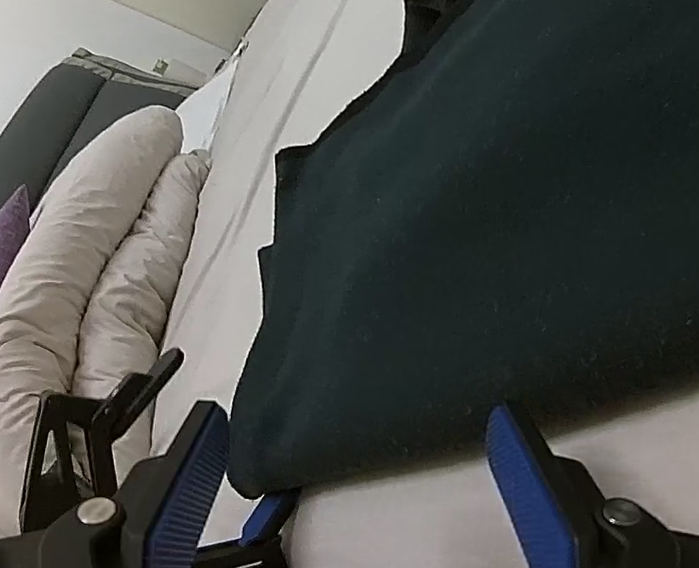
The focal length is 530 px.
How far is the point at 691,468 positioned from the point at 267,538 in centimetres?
18.5

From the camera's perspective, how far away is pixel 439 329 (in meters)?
0.169

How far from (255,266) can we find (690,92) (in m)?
0.407

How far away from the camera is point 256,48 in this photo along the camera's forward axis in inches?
43.25

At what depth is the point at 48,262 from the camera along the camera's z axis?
68.0cm

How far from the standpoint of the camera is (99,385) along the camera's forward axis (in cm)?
65.7

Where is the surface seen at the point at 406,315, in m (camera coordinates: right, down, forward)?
(0.020, 0.011, 0.186)

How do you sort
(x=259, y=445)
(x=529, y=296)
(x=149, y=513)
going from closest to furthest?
(x=149, y=513) → (x=529, y=296) → (x=259, y=445)

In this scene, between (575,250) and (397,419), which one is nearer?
(575,250)

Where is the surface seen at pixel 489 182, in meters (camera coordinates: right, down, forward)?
(0.046, -0.033, 0.165)

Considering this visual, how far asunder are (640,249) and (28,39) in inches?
96.43

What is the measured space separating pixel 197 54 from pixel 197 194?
1.633 m

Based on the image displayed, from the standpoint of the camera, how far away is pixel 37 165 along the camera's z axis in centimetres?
143.7

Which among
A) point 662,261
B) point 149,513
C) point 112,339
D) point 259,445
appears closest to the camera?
point 149,513

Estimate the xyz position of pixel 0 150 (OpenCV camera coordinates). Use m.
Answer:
(-1.145, -0.429, 1.387)

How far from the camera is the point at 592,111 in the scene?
0.135 m

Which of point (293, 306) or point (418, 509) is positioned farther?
point (293, 306)

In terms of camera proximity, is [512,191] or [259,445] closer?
[512,191]

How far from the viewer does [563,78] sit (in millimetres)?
146

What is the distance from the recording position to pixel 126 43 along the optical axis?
202.5 cm

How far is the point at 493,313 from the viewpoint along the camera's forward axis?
0.153 m

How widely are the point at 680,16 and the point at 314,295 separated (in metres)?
0.202

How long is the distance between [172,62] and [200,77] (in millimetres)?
178
